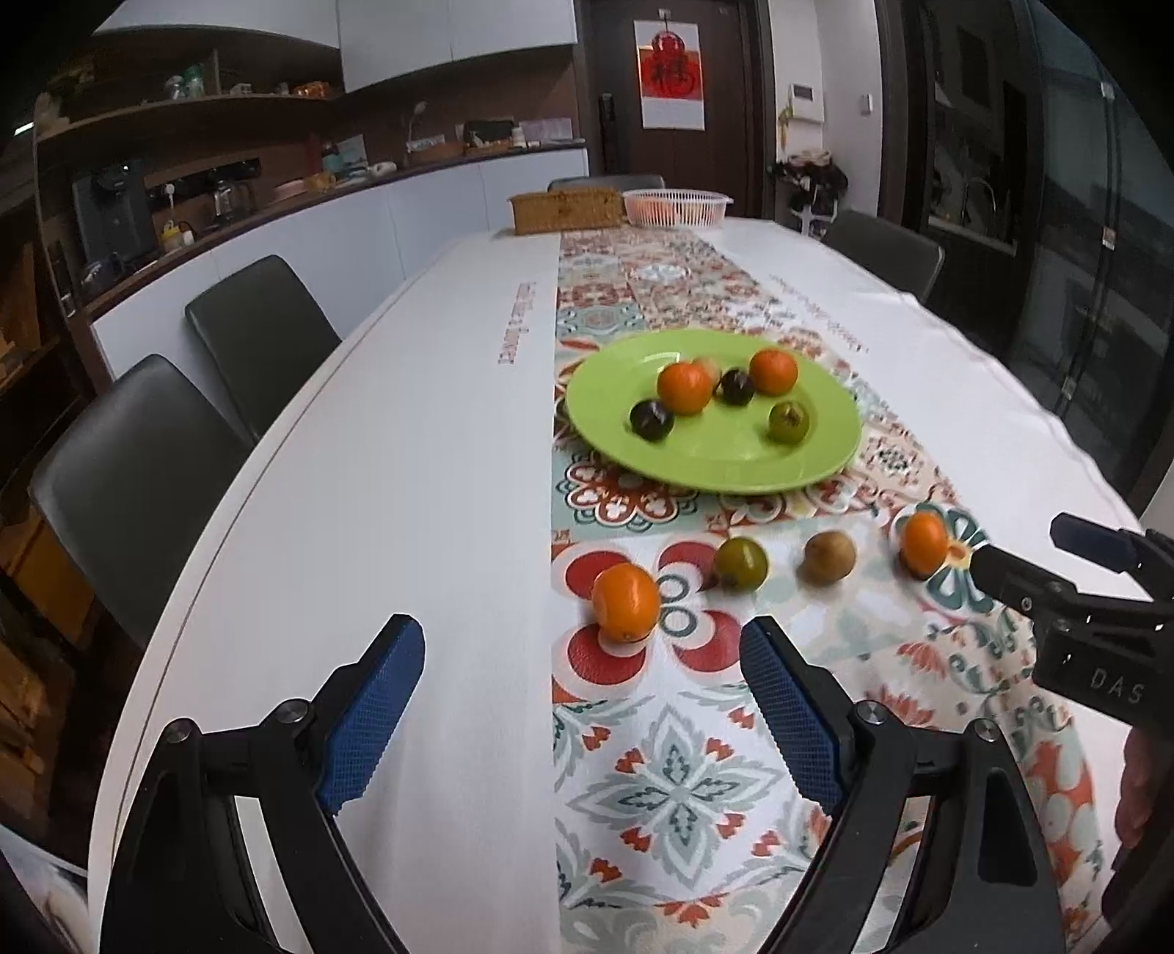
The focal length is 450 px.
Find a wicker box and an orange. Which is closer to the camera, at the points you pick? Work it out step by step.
Wicker box: at (569, 210), depth ≈ 89.3 cm
Orange: at (625, 597), depth ≈ 19.1 cm
Compare the depths: 19.1 < 89.3
Closer to the camera: orange
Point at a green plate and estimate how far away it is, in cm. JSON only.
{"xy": [719, 448], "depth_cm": 29.1}
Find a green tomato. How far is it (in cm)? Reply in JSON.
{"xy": [789, 425], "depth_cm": 27.6}
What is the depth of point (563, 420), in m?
0.337
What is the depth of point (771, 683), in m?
0.094
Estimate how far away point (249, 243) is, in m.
0.779
